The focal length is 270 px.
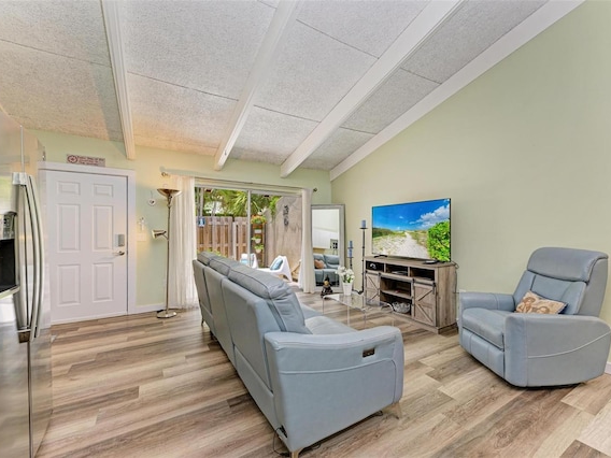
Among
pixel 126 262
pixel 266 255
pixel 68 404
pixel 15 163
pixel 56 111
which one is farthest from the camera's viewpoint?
pixel 266 255

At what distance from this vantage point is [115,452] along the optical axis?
1522 mm

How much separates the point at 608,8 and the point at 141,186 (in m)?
5.54

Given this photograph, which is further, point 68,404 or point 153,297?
point 153,297

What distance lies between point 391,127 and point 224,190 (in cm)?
306

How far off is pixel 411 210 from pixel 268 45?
8.55 ft

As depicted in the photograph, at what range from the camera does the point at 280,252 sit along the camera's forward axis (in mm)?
5636

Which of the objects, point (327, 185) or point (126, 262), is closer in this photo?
point (126, 262)

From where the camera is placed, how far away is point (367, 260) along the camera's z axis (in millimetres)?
4227

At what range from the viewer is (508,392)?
1.97m

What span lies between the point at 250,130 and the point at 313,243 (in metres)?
2.47

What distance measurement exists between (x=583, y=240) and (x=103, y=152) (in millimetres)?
5741

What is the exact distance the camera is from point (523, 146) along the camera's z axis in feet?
9.14

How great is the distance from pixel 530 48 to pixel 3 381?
460 cm

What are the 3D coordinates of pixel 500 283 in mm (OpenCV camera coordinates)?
(2257, 625, 3024)

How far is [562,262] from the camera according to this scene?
90.8 inches

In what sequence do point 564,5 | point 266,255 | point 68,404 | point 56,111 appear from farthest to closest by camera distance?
point 266,255
point 56,111
point 564,5
point 68,404

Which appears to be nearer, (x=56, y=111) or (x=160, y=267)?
(x=56, y=111)

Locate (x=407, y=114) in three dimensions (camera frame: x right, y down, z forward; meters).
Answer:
(1.52, -1.71, 3.94)

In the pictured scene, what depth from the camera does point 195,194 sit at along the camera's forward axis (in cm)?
456

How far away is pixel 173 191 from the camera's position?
3.92 meters

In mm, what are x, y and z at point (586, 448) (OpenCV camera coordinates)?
(1577, 1230, 1453)

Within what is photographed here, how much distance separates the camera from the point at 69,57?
2.53m
